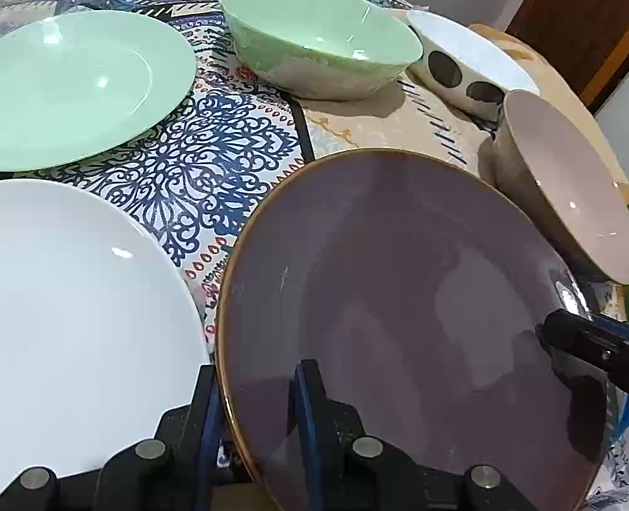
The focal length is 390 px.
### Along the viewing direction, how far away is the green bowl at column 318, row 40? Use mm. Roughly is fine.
281

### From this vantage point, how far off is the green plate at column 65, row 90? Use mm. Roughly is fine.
204

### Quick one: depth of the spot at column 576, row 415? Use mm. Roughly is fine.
154

